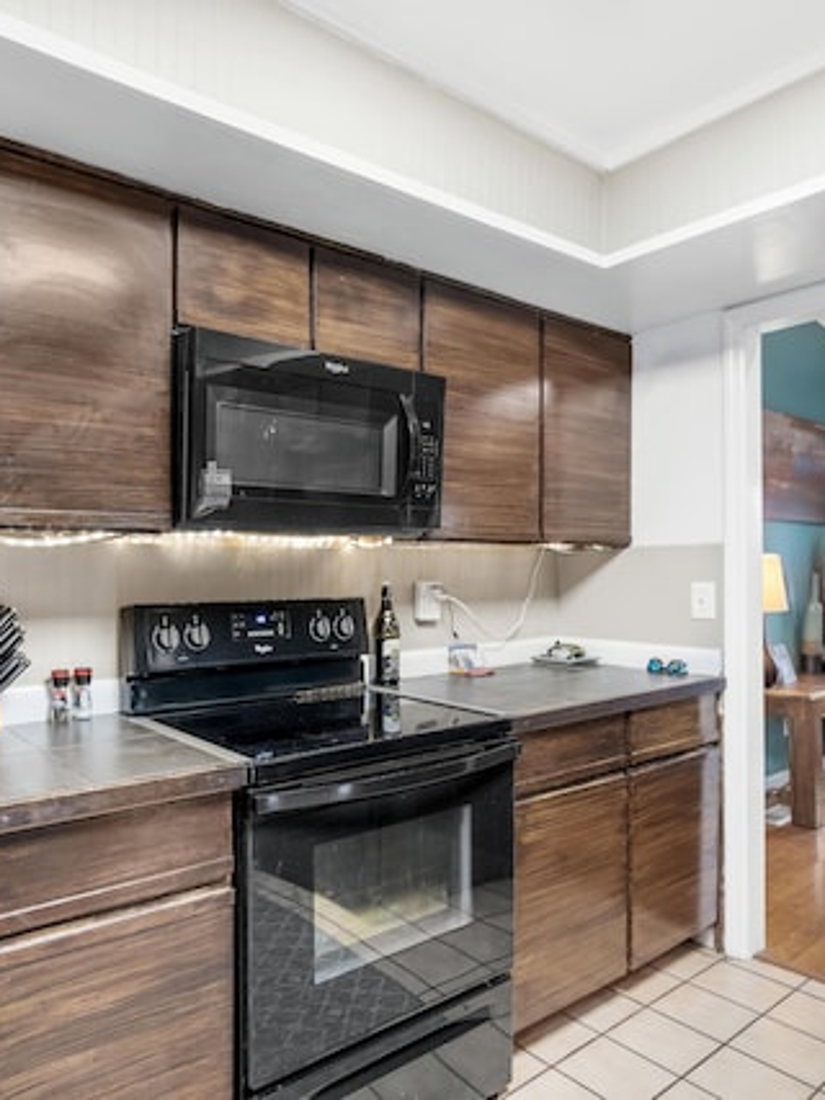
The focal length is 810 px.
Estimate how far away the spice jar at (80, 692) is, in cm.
190.0
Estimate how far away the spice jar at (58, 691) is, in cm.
186.8
